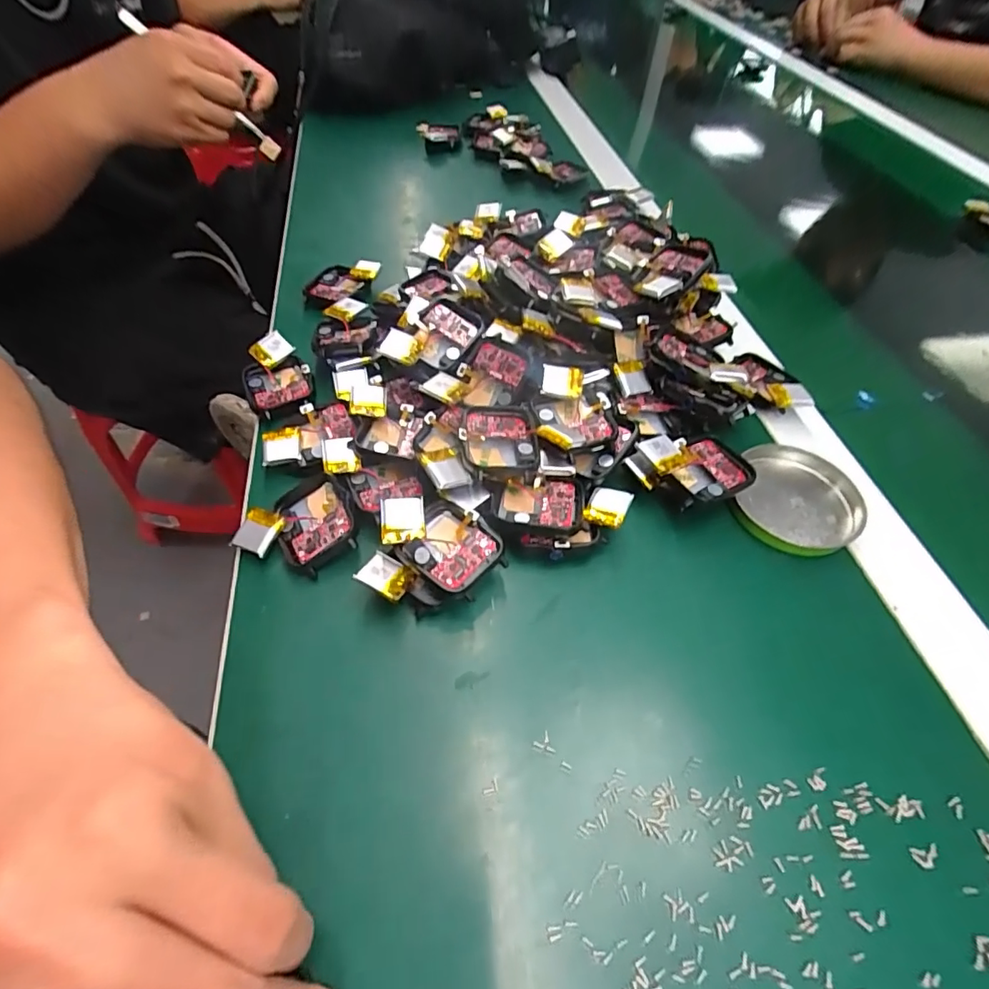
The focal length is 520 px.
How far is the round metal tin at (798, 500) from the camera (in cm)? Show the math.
Endpoints: (730, 501), (864, 501)
True size ≈ 7.0 cm
Apparent size = 864 - 730 = 134 px
Depth = focal length × true size / apparent size = 520 × 7.0 / 134 = 27.2 cm
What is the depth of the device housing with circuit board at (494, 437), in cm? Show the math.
Endpoints: (459, 438), (536, 438)
True size ≈ 3.8 cm
Apparent size = 536 - 459 = 77 px
Depth = focal length × true size / apparent size = 520 × 3.8 / 77 = 25.7 cm
